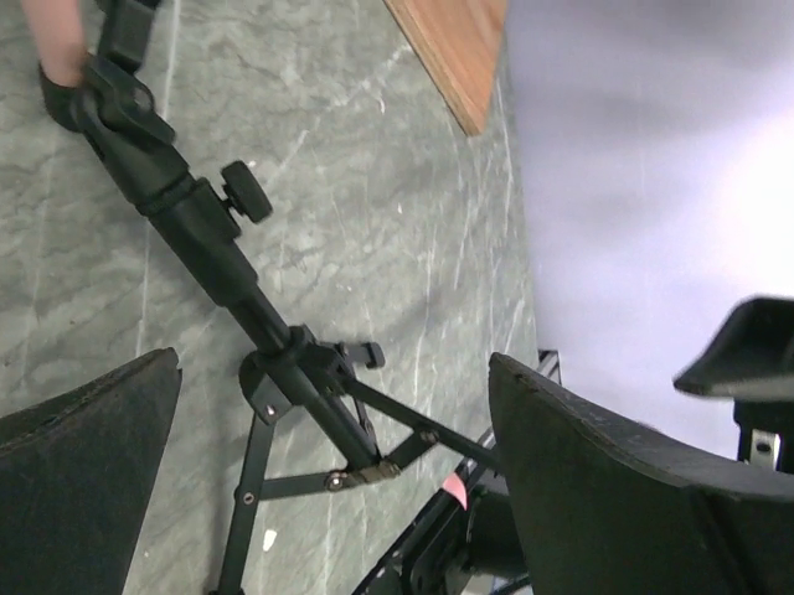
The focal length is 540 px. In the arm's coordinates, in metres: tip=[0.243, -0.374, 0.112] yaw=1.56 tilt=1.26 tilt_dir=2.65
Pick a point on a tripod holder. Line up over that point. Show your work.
Tripod holder: pixel (298, 371)
Where the gripper would land: (131, 361)
Gap right in the image ~ 0.035 m
Gap up in the image ~ -0.003 m
Image right, in the arm's axes = (cos(yaw), sin(yaw)) = (cos(1.56), sin(1.56)) = (0.011, 1.000)
Image up, in the arm's axes = (-sin(yaw), cos(yaw)) = (-1.000, 0.011)
Move = gap right * image right + gap up * image up = 0.035 * (0.011, 1.000) + (-0.003) * (-1.000, 0.011) = (0.003, 0.035) m
Target = tip + move = (0.243, -0.374) + (0.003, 0.035) = (0.246, -0.339) m
Length of the move = sqrt(0.003**2 + 0.035**2) = 0.035 m
Already lined up (within 0.02 m)? 0.035 >= 0.02, so no
